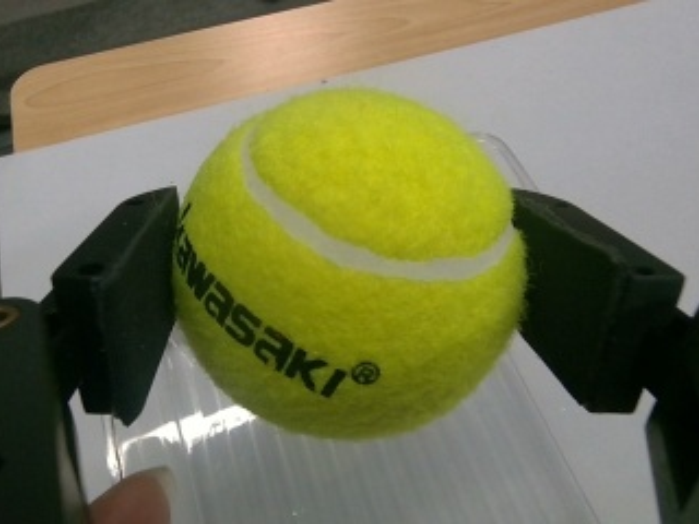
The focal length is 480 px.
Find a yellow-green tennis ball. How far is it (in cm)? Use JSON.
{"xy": [350, 276], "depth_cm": 7.7}
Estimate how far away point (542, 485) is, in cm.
19.2
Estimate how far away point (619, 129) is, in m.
0.28
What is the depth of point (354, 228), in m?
0.08
